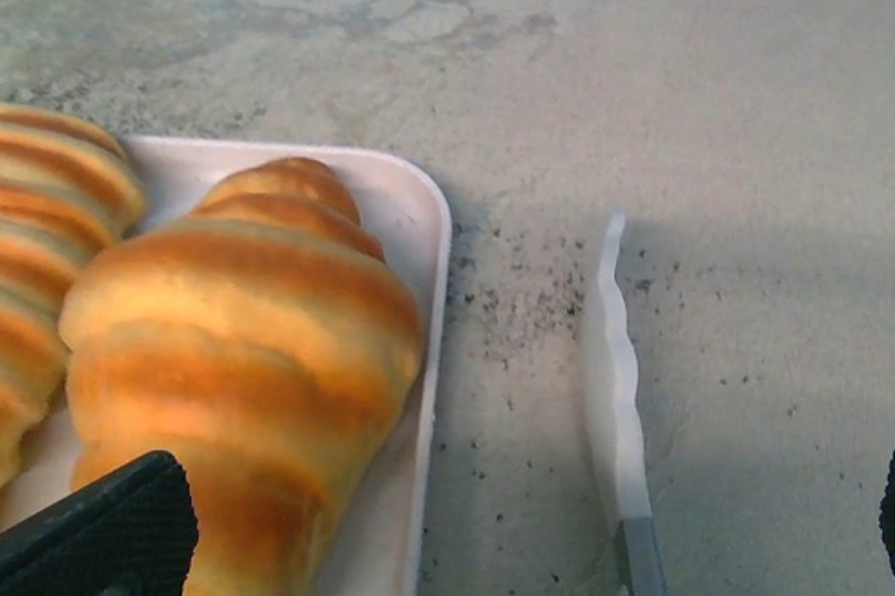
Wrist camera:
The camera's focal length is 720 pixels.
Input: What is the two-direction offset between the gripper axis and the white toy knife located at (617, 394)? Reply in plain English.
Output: Shift 0.7in right and 1.3in down.
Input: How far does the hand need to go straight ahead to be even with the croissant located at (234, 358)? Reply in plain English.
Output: Still 1.8in.
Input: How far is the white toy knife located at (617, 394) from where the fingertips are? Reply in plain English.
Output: Roughly 2.7in.
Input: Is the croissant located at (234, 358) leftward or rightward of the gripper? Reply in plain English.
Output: Left, no doubt.
